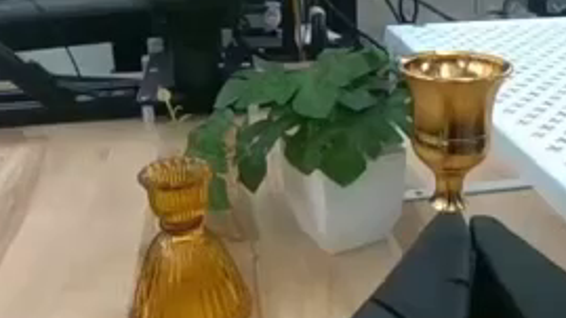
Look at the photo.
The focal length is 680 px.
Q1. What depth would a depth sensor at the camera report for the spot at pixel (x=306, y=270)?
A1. 17.9 inches

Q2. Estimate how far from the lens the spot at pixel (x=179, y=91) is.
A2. 29.4 inches

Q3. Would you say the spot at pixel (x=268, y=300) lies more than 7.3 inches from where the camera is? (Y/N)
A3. Y

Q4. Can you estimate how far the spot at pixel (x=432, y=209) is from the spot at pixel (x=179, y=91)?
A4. 13.2 inches

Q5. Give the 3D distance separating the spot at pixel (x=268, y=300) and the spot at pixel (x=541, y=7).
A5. 147.0 inches

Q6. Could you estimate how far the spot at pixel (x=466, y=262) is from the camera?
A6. 3.3 inches

